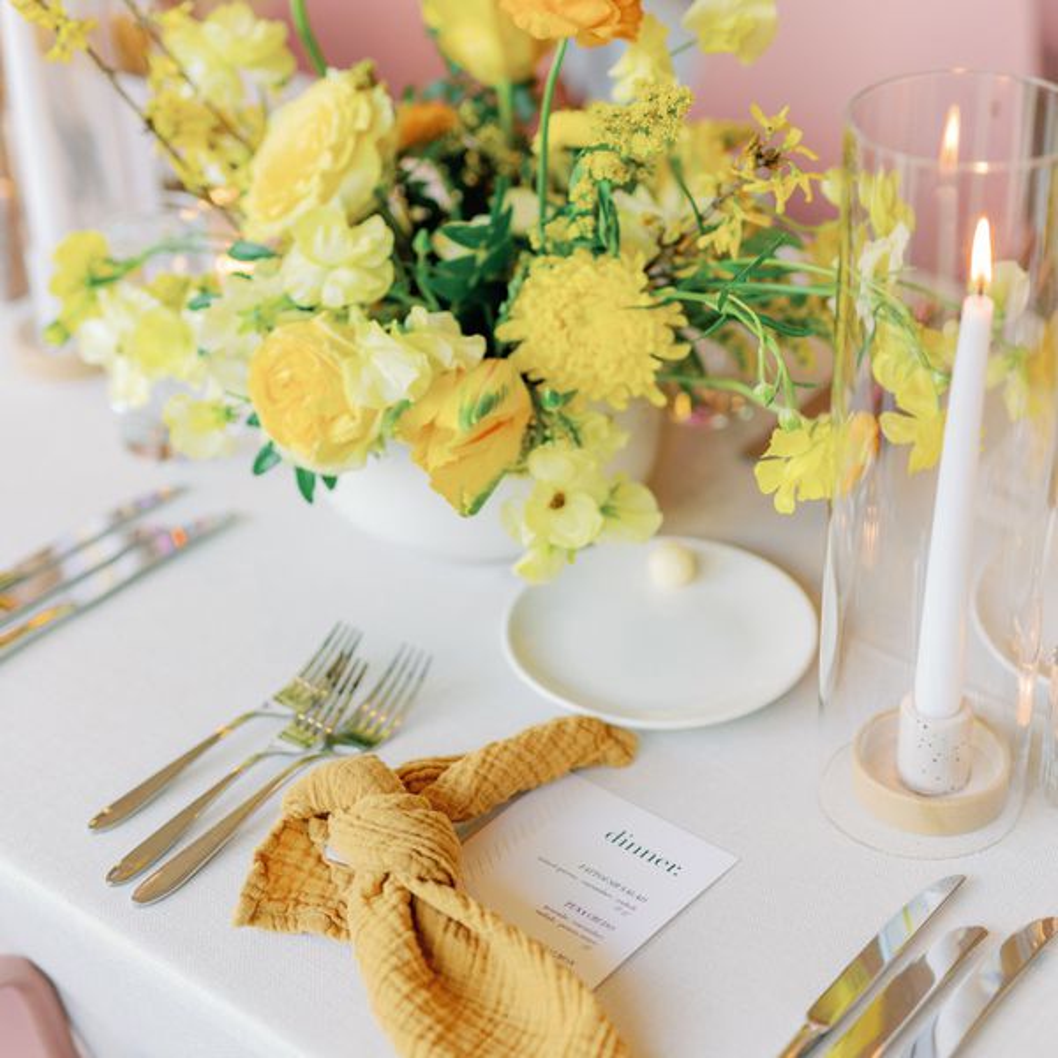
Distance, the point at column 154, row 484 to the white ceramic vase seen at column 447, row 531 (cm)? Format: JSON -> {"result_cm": 23.4}
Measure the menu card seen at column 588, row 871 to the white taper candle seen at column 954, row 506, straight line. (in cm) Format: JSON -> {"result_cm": 23.8}
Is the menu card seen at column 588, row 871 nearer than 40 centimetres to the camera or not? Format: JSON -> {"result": false}
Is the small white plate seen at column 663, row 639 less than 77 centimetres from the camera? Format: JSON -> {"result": false}
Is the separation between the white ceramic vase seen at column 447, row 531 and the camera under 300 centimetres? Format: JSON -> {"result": true}
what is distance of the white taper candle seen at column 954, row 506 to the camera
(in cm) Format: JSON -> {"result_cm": 102.9}
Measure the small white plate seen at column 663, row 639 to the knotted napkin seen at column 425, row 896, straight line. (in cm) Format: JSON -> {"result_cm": 26.4}
